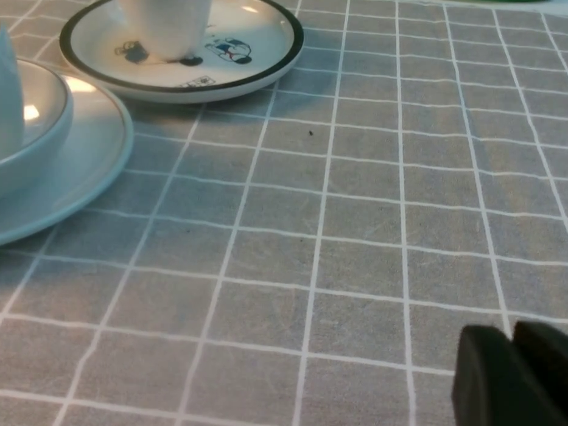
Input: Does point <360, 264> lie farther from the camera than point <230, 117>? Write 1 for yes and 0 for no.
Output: 0
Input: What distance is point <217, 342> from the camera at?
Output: Depth: 26.1 centimeters.
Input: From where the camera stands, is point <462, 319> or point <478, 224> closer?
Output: Point <462, 319>, it seems.
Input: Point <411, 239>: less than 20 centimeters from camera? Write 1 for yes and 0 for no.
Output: 0
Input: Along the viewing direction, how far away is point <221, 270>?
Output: 29.4 centimeters, roughly.
